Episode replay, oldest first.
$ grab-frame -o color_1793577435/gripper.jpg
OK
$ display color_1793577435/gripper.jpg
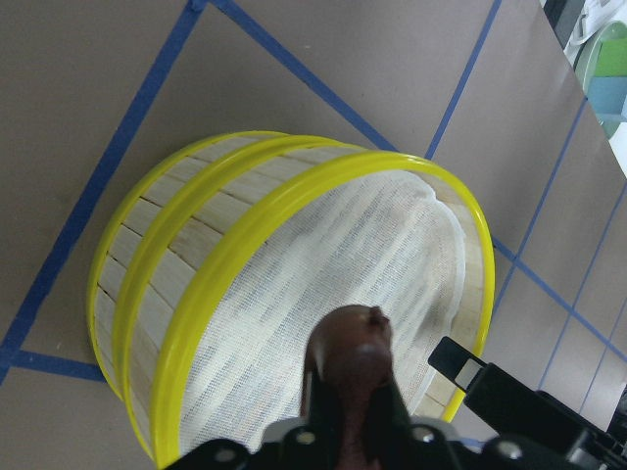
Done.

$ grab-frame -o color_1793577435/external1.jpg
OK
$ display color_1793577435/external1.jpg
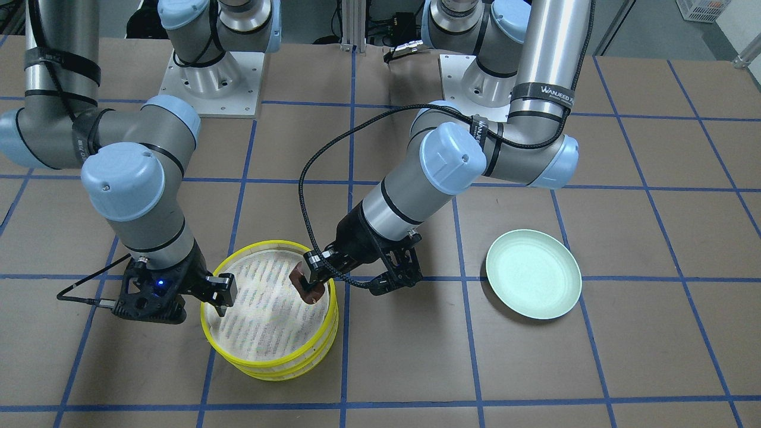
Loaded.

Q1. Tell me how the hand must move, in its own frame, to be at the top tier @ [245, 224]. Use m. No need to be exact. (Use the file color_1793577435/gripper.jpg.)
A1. Left: 0.04 metres, up: 0.06 metres and forward: 0.03 metres

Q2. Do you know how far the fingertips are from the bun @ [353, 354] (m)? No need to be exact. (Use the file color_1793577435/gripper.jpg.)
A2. ~0.03 metres

